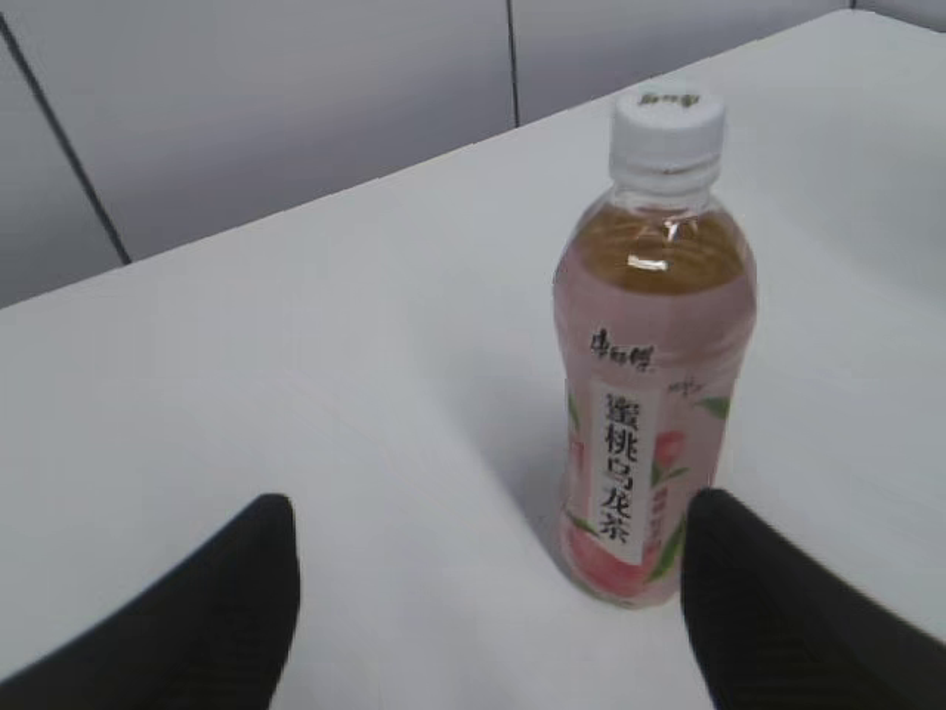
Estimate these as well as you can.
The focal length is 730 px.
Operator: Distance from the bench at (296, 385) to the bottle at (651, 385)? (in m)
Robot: 0.264
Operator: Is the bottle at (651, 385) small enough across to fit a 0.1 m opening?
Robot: yep
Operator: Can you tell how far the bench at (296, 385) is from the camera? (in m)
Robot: 0.431
